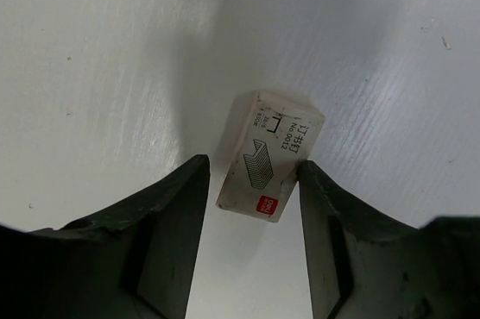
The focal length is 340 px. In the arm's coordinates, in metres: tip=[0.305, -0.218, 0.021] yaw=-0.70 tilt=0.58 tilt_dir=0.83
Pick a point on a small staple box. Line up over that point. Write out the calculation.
Small staple box: at (270, 155)
Going straight down, the gripper lands at: (252, 165)
Offset right in the picture ≈ 0.008 m
Offset up in the picture ≈ 0.006 m
Picture right, in the arm's axes = (cos(yaw), sin(yaw)) = (cos(-0.70), sin(-0.70)) = (0.765, -0.644)
Picture up, in the arm's axes = (-sin(yaw), cos(yaw)) = (0.644, 0.765)
Move = offset right × picture right + offset up × picture up = 0.008 × (0.765, -0.644) + 0.006 × (0.644, 0.765) = (0.010, -0.001) m
Goal = tip + move = (0.305, -0.218) + (0.010, -0.001) = (0.315, -0.219) m
Length of the move = √(0.010² + (-0.001)²) = 0.010 m
Lined up already (within 0.02 m)? 0.010 < 0.02, so yes
